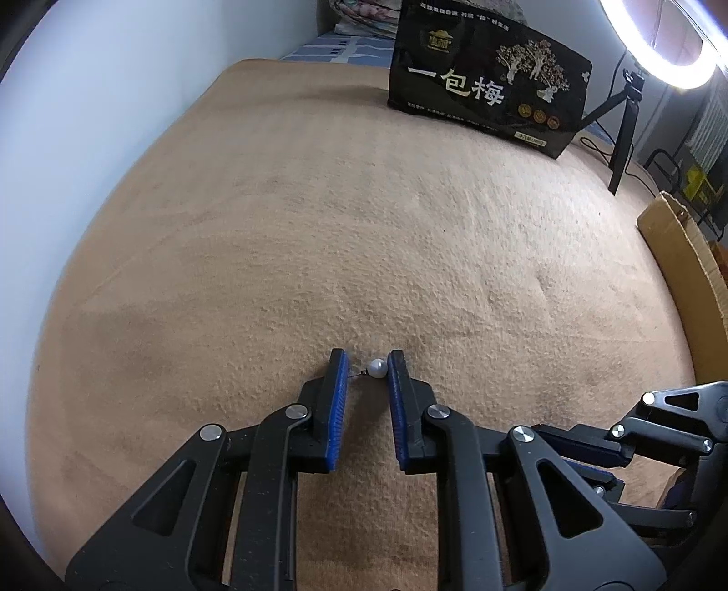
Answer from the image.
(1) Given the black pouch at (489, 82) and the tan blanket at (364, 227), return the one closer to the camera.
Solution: The tan blanket.
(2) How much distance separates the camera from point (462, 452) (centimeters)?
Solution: Approximately 6.0 cm.
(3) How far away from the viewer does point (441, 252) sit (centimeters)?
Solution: Approximately 16.1 cm.
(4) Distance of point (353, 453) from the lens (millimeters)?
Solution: Approximately 103 mm.
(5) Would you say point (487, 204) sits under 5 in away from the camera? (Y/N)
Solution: N.
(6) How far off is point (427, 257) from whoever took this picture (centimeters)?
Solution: Approximately 15.8 cm.
